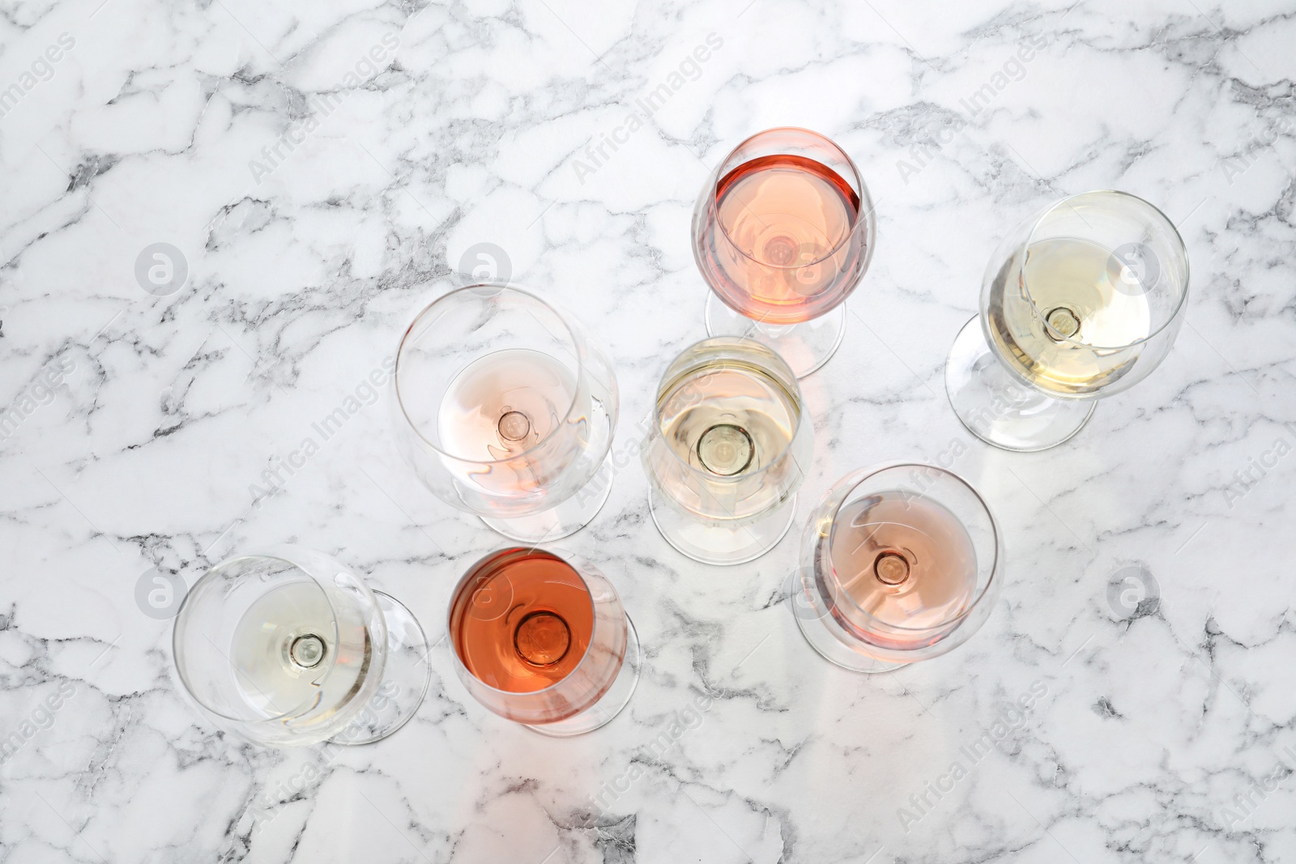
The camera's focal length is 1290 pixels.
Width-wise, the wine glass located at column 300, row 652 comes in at 79 millimetres.
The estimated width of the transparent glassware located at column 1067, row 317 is 79 millimetres.
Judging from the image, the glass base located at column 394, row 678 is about 58 millimetres long.
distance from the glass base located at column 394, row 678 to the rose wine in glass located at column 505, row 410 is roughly 127 millimetres
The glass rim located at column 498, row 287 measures 68 millimetres across.
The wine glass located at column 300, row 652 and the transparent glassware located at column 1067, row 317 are 352 millimetres apart.
